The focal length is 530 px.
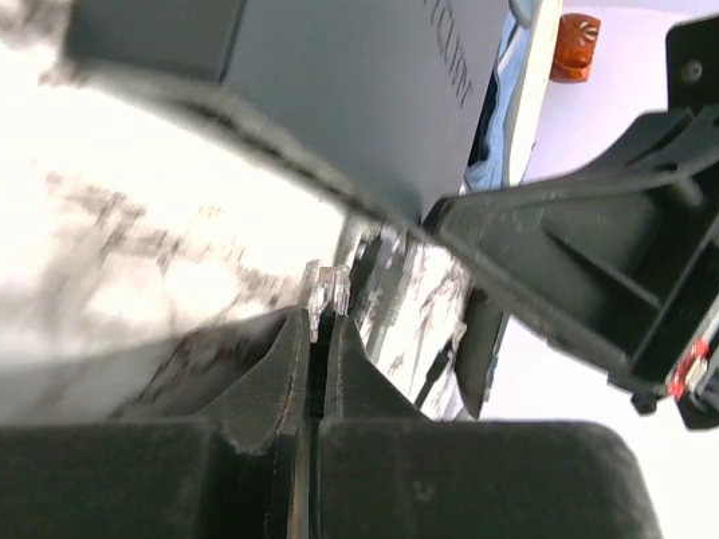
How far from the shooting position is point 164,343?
0.098m

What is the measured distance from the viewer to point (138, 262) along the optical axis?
86 mm

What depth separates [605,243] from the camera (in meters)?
0.172

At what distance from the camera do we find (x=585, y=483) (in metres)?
0.032

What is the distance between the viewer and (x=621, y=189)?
16.7cm

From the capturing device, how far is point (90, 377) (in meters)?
0.083

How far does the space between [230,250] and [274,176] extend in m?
0.021

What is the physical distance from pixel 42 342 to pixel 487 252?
4.64 inches

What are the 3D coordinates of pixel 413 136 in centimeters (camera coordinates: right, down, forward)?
(1.3, -3.3, 13.0)

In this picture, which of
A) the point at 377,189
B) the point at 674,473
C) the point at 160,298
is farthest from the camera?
the point at 674,473

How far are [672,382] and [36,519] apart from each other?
0.577 ft

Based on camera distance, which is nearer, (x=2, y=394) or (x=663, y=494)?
(x=2, y=394)

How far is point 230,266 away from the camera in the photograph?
0.370 ft

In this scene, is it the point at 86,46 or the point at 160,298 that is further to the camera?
the point at 160,298

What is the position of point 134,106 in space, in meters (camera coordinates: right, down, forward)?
(-0.034, -0.024, 0.077)

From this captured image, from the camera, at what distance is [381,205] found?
12.2cm

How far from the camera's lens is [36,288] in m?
0.070

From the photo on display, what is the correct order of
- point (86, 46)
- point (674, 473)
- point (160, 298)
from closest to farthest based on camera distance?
point (86, 46) < point (160, 298) < point (674, 473)

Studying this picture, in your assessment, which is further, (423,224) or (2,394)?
(423,224)

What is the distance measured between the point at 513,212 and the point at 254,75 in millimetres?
112

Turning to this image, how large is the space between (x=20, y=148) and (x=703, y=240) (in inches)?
7.32

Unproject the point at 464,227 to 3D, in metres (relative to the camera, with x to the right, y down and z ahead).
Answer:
(0.030, -0.012, 0.151)

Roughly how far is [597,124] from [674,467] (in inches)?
17.77
